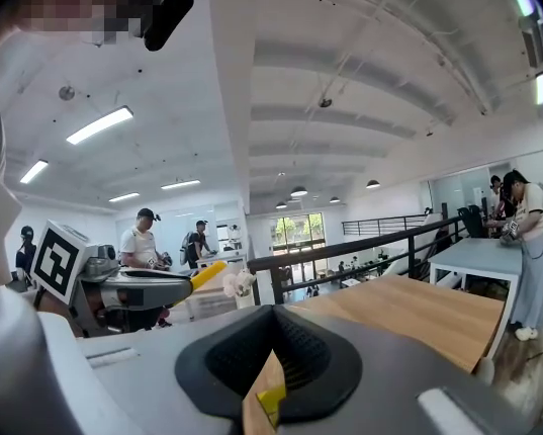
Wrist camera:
Q1. Can you tell how far the spot at 358,120 is from the camera? Answer in a sentence.
A1. Seen from the camera, the spot at 358,120 lies at a depth of 3.48 m.

Q2. Tell me which of the spot at 159,173 and the spot at 249,95 sits nearer to the lens. Answer in a sentence.
A2. The spot at 159,173 and the spot at 249,95 differ in depth, and the closer of them is the spot at 249,95.

Q3. In terms of distance to the camera, which is greater: the spot at 176,153 or the spot at 249,277? Answer in a sentence.
A3. Of the pair the spot at 176,153 and the spot at 249,277, the one farther out is the spot at 176,153.

Q4. Kindly provide the distance between the spot at 249,277 and the spot at 358,120. Answer in a sentence.
A4. The Euclidean distance from the spot at 249,277 to the spot at 358,120 measures 4.75 m.

Q5. Compute the norm of the vector from the spot at 174,133 to the spot at 159,173. Answer in a sentence.
A5. The spot at 159,173 lies at a distance from the spot at 174,133 of about 2.31 m.

Q6. Any idea how far the spot at 205,135 is from the spot at 176,153? Answer in a sentence.
A6. The 3D distance between the spot at 205,135 and the spot at 176,153 comes to 1.17 m.

Q7. Estimate how far from the lens the spot at 174,133 is. Answer in a sentence.
A7. The spot at 174,133 sits 3.10 m from the camera.

